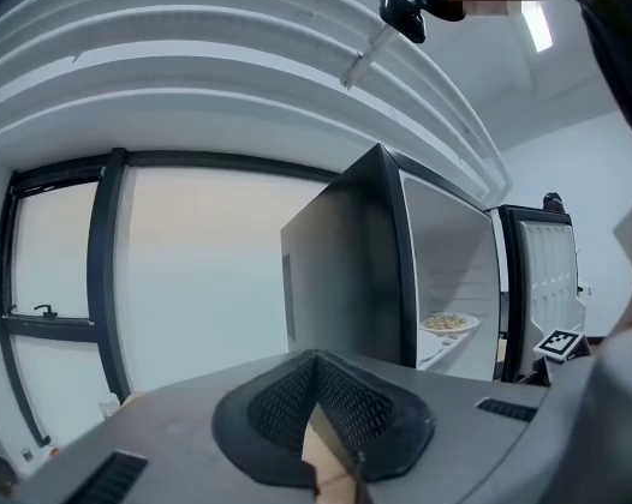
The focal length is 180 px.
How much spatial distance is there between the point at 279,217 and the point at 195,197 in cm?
45.6

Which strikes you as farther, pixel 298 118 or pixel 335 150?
pixel 335 150

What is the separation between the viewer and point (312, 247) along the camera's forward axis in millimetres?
288

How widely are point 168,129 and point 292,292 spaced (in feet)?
3.058

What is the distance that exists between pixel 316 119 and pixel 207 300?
3.487 ft

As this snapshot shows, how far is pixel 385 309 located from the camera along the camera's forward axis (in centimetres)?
15.7

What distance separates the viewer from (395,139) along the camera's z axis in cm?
112.9

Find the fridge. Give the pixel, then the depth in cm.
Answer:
(345, 268), 21.2 cm

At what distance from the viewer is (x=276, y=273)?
3.045 ft

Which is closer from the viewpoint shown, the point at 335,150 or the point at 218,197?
the point at 218,197

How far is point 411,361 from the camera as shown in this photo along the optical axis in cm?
13.9

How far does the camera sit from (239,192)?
0.912m

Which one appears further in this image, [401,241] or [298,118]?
[298,118]

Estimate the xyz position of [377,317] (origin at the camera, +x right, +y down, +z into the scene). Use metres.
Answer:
(0.060, 0.063, 0.164)

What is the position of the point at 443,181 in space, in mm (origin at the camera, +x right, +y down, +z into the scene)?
(177, -99, 216)

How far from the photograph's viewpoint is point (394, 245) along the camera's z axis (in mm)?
150

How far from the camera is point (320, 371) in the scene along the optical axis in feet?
0.322

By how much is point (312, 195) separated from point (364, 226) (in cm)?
99.1
